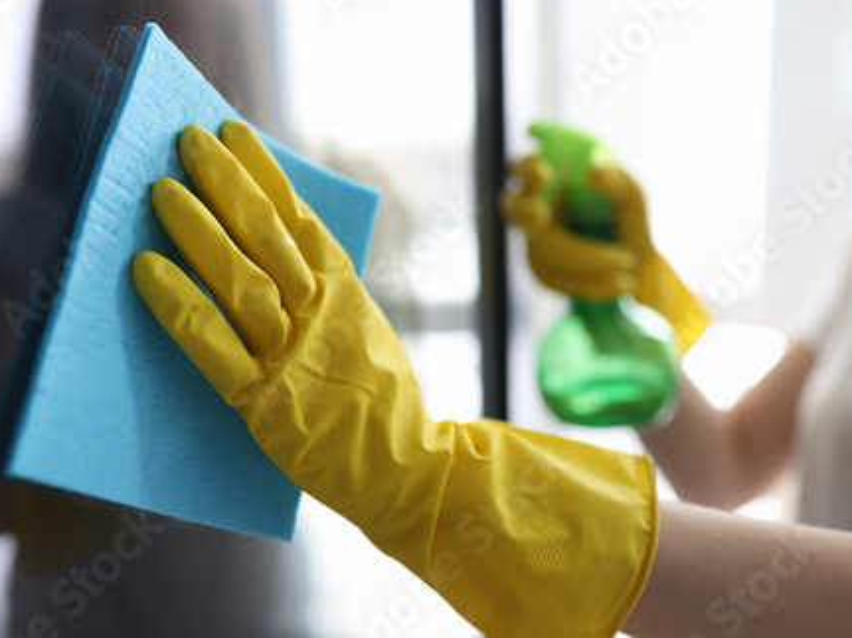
How far is the green spray bottle at pixel (601, 332) from me, looking through this camera (inches)?
Answer:
27.6 in.
what is distance of the blue cleaning cloth at pixel (123, 352) to the camera
(Unit: inches)
Answer:
17.4 in.
Say how far the yellow rubber glove at pixel (596, 255) is from the blue cleaning cloth at pixel (123, 352). (Unit: inches)
Answer:
14.0 in.
Range to the yellow rubber glove at pixel (596, 255) (inches)?
Answer:
27.6 in.
How far does the spot at (424, 295) lie from the point of view of this shot (inches)?
Answer:
27.6 in.
How far are the spot at (596, 111) and the green spray bottle at pixel (601, 332) from each other (inches)?
Answer:
9.4 in.
